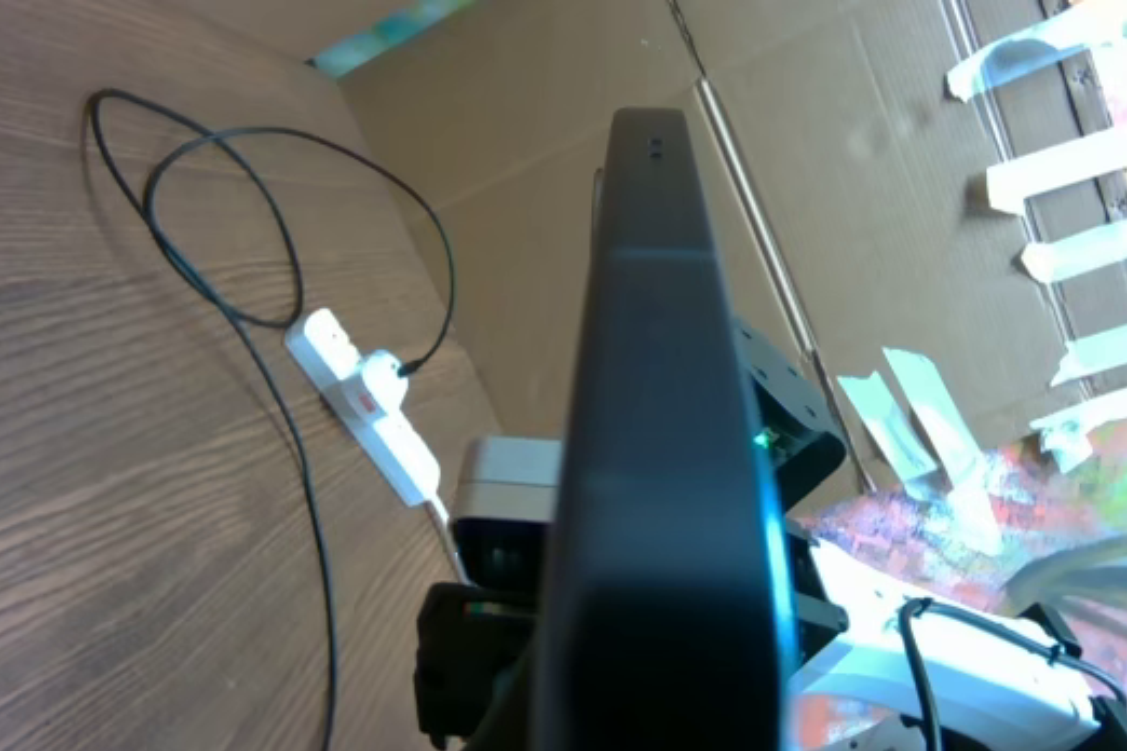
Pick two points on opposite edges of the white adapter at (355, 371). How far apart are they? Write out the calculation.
True size ≈ 19.9 cm
Edge pixels: (311, 313), (438, 479)
Apparent size = √((438 - 311)² + (479 - 313)²) = 209 px
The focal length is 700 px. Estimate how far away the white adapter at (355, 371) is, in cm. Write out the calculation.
Distance = focal length × true size / apparent size = 700 × 19.9 / 209 = 66.7 cm
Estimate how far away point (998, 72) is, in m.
0.840
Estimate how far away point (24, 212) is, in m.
0.410
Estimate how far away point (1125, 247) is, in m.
0.873
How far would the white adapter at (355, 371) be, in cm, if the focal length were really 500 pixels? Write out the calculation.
Distance = focal length × true size / apparent size = 500 × 19.9 / 209 = 47.6 cm
